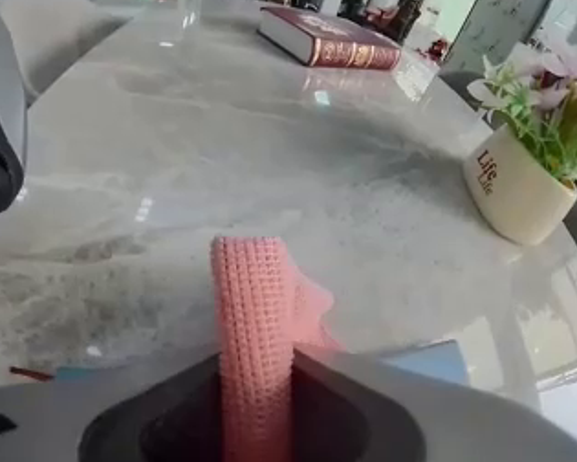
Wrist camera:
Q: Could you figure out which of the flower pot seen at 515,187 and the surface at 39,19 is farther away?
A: The surface at 39,19
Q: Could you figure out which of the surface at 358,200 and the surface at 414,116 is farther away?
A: The surface at 414,116
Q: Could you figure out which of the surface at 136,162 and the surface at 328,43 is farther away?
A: The surface at 328,43
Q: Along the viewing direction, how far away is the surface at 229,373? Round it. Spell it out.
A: Three inches
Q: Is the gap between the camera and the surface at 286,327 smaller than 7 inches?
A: Yes
